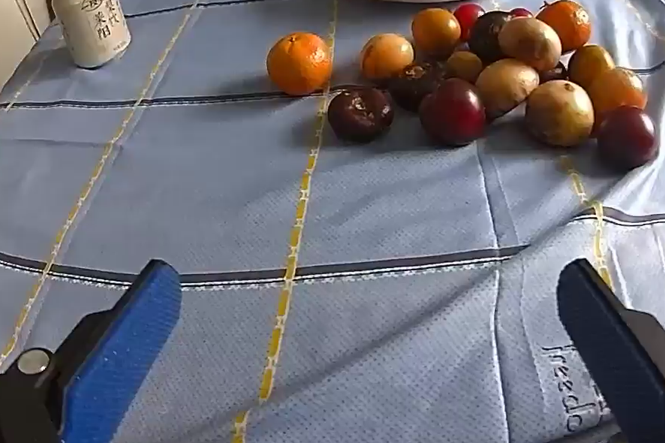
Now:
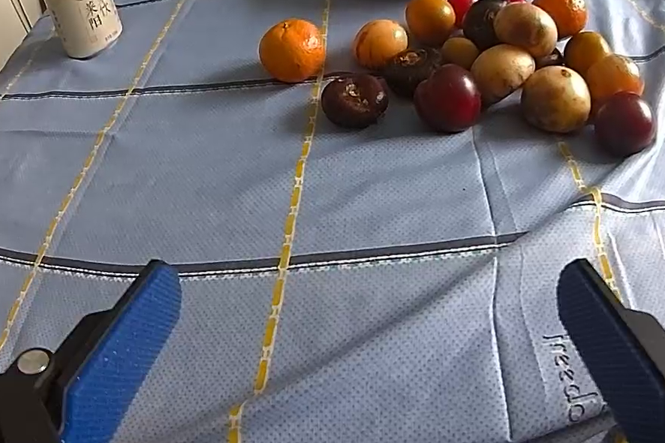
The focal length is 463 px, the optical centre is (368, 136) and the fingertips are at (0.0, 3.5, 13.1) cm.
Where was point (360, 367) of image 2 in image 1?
[363, 377]
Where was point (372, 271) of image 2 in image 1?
[376, 283]
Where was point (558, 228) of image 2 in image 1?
[559, 241]
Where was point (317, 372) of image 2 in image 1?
[320, 381]
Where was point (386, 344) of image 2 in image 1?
[389, 354]
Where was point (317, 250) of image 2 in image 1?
[322, 261]
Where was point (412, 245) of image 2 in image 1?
[415, 258]
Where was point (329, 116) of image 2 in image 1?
[335, 129]
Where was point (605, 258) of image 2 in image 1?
[606, 271]
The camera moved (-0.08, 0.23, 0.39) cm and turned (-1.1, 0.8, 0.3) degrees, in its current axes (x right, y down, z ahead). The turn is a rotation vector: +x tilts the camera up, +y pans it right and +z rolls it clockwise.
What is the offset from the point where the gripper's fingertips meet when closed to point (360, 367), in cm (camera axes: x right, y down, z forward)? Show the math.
In image 1: (363, 377)
Lens distortion: too large to triangulate
Depth ≈ 15.8 cm
Right of the camera ≈ -0.3 cm
Down from the camera ≈ 8.6 cm
From the fingertips = (right, down, depth) − fingertips = (-0.3, 8.6, 15.8) − (0.0, 3.5, 13.1) = (-0.3, 5.1, 2.7) cm
Is that point where the fingertips would close? no
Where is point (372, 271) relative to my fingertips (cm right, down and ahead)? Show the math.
In image 1: (376, 283)
Lens distortion: small
With the camera's turn undone = (376, 283) rotated by (1.1, -0.8, -0.3) degrees = (370, 273)
Parallax in x = 370 − 372 = -2 px, too small to triangulate
Depth ≈ 20.0 cm
Right of the camera ≈ 0.2 cm
Down from the camera ≈ 6.0 cm
From the fingertips = (right, down, depth) − fingertips = (0.2, 6.0, 20.0) − (0.0, 3.5, 13.1) = (0.2, 2.5, 6.9) cm
Is that point where the fingertips would close? no
